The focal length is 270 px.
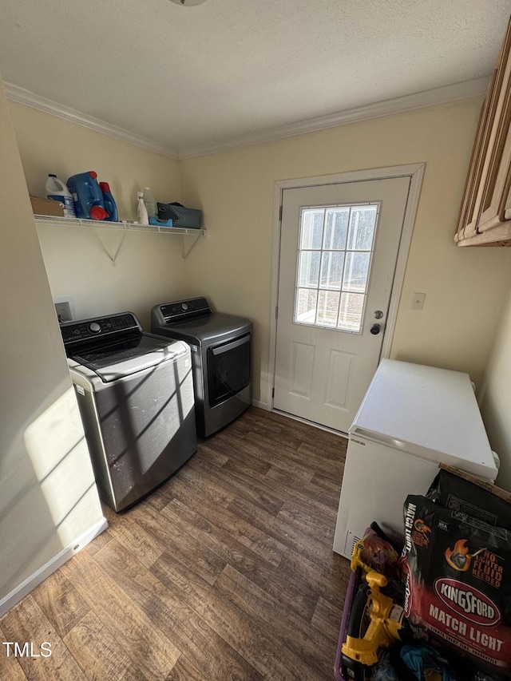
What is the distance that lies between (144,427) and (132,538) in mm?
602

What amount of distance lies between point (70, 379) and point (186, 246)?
1823 mm

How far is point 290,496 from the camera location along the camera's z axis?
1770mm

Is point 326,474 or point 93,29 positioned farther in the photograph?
point 326,474

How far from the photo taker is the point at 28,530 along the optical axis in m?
1.22

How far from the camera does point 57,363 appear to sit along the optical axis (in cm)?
121

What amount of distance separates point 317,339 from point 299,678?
5.88 feet

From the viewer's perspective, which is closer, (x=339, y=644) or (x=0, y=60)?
(x=339, y=644)

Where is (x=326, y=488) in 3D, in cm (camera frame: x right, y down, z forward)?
(48, 101, 183)

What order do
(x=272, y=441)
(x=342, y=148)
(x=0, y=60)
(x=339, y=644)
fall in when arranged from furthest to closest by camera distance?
1. (x=272, y=441)
2. (x=342, y=148)
3. (x=0, y=60)
4. (x=339, y=644)

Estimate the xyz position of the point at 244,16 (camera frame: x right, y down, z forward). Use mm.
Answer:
(-41, -1228, 1020)

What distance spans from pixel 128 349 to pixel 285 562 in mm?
1498

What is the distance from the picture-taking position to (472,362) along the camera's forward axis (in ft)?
5.60

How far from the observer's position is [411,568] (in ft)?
2.87

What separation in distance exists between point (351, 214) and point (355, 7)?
1.01m

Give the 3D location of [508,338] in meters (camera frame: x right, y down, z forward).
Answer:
(1.27, -0.01, 1.35)

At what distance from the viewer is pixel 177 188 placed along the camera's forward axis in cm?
256

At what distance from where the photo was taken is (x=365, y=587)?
3.56ft

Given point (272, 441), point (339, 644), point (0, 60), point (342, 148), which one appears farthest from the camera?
point (272, 441)

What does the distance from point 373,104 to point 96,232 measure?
2031 millimetres

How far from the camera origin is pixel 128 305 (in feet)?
7.66

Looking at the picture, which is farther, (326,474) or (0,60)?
(326,474)

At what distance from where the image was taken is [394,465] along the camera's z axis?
1.14 metres
